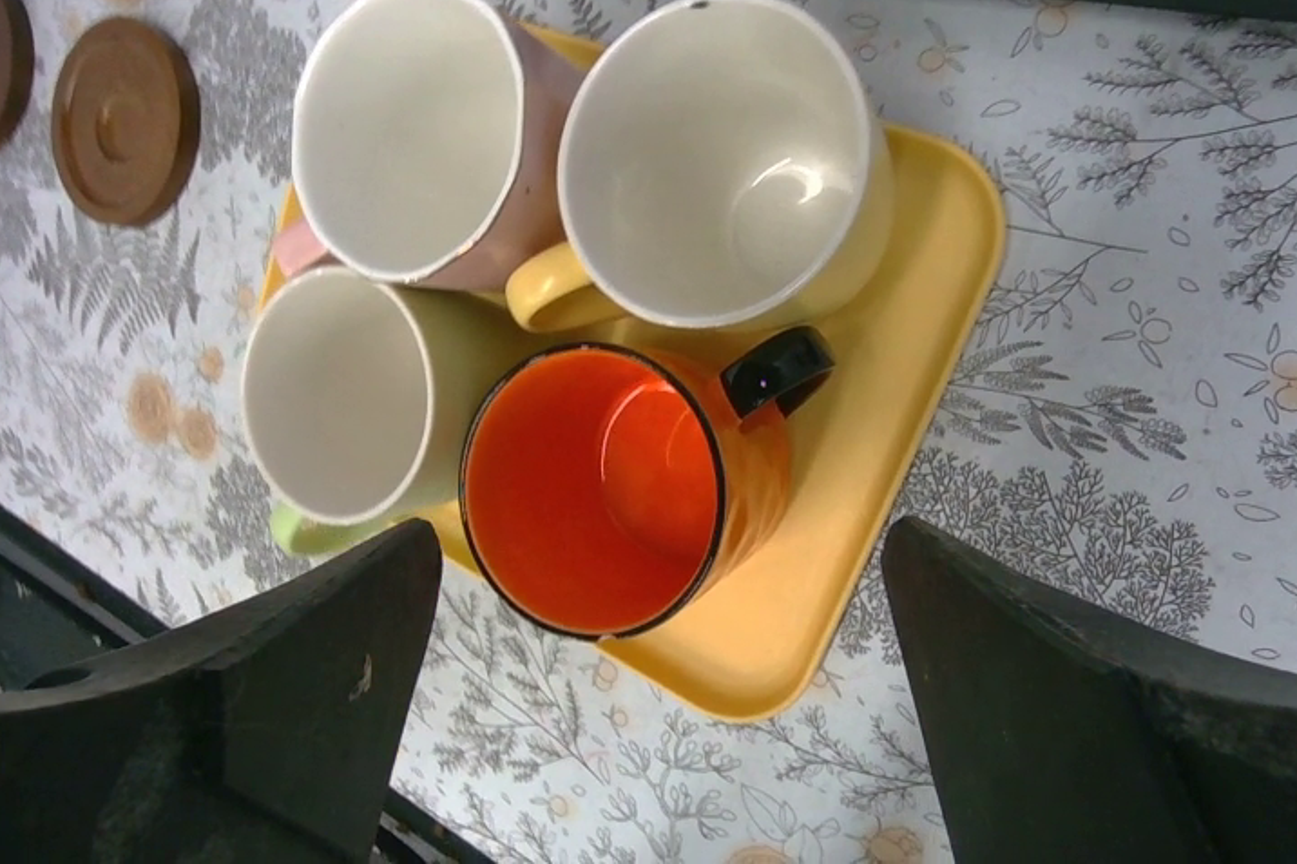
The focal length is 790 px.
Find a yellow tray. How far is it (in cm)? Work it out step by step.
Position in the image: (734, 654)
Opposite edges: (683, 700), (981, 167)
Apparent span = √((981 − 683)² + (700 − 167)²) = 611 px
Real span ≈ 21.9 cm
Distance = focal length × real span / apparent span = 790 × 21.9 / 611 = 28.3 cm
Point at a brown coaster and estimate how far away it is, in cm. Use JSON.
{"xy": [127, 93], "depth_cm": 41.8}
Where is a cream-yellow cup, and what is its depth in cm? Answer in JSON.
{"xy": [723, 167], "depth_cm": 26.6}
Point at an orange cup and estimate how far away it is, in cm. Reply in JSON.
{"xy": [627, 448], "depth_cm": 30.8}
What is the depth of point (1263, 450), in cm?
23.5
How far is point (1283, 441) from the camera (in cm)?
23.2
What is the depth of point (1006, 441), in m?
0.26
